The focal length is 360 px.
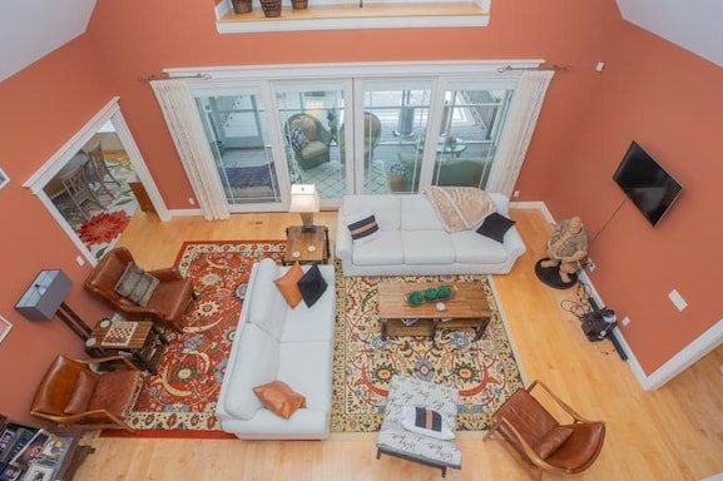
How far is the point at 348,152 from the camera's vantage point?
5890 mm

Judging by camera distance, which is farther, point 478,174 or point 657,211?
point 478,174

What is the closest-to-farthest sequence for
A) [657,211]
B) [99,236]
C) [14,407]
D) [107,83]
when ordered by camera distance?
[14,407]
[657,211]
[107,83]
[99,236]

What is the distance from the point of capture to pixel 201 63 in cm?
484

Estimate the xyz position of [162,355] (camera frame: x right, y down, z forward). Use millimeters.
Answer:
(-2538, 1461, 4504)

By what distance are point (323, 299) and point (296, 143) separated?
279 centimetres

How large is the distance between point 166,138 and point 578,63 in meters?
6.03

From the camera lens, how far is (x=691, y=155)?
3.82 metres

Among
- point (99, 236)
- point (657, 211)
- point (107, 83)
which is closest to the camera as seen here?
point (657, 211)

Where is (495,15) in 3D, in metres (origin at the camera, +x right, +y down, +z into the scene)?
(1.66, -2.80, 4.62)

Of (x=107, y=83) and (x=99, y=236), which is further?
(x=99, y=236)

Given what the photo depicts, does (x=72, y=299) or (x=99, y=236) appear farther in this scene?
(x=99, y=236)

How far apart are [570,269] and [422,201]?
233 cm

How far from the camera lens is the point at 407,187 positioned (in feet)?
21.5

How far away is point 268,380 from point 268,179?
3.66m

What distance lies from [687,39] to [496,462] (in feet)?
15.2

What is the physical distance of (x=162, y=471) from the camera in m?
3.61

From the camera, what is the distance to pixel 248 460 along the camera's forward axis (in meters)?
3.71

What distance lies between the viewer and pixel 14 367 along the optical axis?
3.41 m

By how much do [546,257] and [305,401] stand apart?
429cm

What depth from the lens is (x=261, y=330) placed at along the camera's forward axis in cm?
395

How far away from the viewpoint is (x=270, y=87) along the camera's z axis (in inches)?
203

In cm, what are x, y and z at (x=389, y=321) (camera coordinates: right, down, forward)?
(34, 103, 457)
